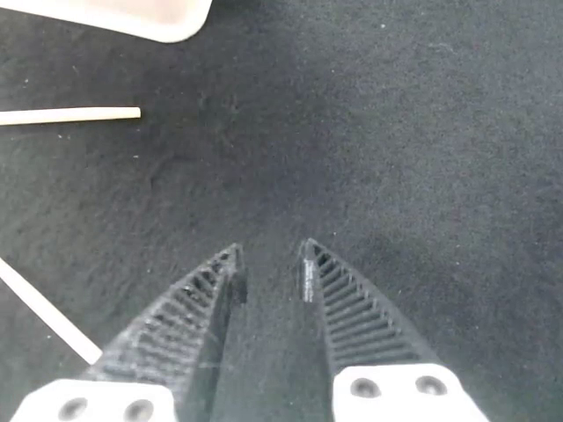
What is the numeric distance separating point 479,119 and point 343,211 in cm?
7.8

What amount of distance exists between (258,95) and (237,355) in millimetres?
117

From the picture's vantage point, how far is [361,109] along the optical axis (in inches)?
7.42

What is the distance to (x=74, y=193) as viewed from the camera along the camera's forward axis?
18.1 centimetres

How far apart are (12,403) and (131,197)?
0.095 m

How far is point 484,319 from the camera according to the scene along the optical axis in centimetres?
16.6

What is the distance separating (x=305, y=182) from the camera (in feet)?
0.593

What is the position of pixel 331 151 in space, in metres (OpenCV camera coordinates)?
(0.025, -0.025, 0.184)

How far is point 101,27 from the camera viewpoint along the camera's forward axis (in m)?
0.199

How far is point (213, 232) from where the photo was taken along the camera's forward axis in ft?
0.578

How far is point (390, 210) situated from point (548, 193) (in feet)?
0.231

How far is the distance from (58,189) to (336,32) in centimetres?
15.1

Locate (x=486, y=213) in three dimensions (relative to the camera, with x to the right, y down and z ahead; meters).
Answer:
(0.092, 0.004, 0.176)

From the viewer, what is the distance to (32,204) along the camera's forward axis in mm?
180

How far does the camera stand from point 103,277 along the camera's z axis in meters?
0.172

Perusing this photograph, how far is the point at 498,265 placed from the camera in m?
0.171

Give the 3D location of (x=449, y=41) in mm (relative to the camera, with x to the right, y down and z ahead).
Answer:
(84, -80, 196)

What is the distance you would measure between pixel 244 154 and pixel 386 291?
0.087 m
